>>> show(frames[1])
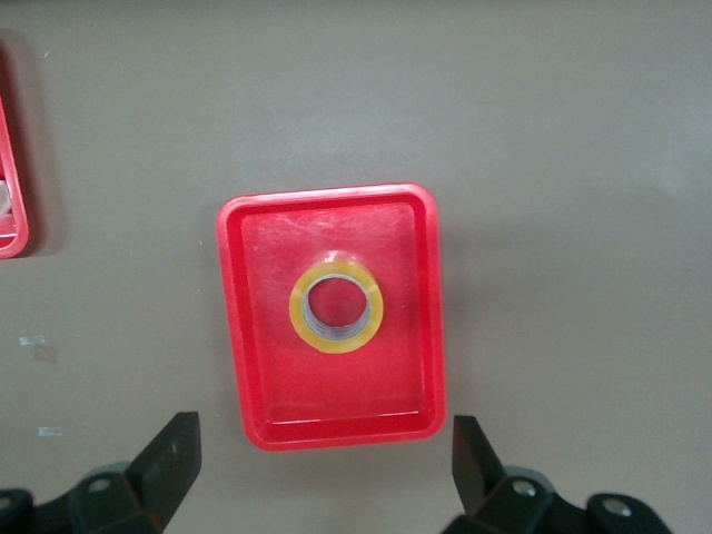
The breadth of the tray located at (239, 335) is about 266 mm.
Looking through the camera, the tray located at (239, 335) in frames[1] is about 537 mm away.
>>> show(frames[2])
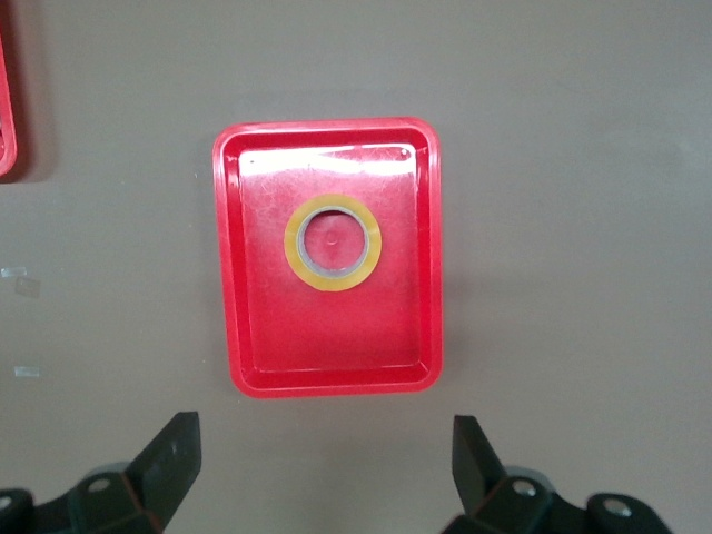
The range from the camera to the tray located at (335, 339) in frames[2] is 558 mm.
